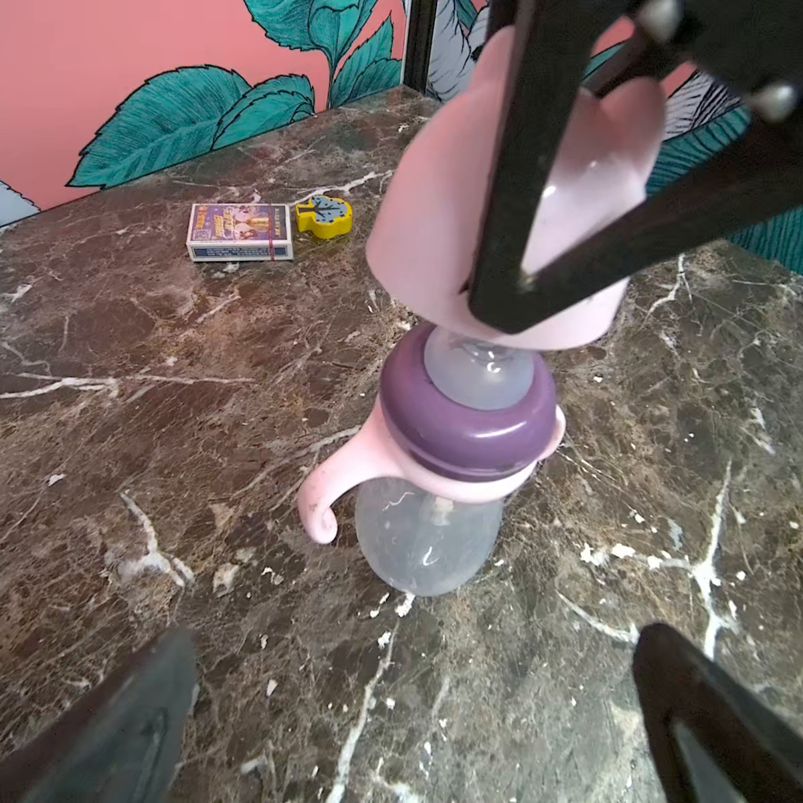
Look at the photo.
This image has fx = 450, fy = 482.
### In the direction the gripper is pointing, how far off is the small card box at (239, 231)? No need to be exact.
36 cm

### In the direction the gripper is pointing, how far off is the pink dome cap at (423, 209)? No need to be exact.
6 cm

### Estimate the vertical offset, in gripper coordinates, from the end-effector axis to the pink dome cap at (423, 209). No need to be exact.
Up: 7 cm

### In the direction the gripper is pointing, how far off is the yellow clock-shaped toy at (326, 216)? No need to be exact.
41 cm

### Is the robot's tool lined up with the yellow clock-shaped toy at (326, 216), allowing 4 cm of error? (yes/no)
No

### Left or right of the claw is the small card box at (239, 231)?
Left

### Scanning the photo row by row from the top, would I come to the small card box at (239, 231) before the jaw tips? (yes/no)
Yes

